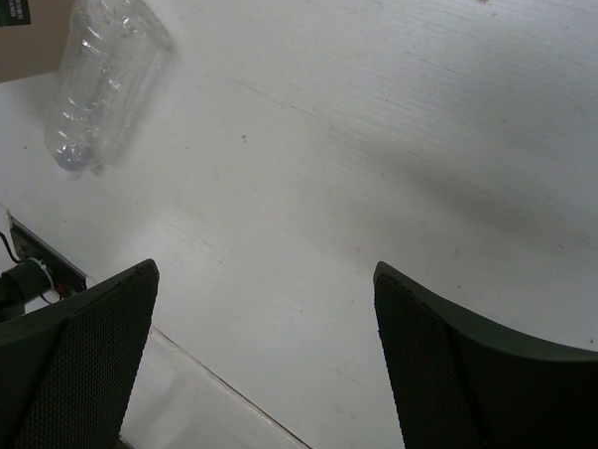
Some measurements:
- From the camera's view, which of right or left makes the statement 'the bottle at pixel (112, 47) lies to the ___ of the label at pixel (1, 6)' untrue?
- Left
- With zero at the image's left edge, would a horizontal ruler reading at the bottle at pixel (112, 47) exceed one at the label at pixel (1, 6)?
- Yes
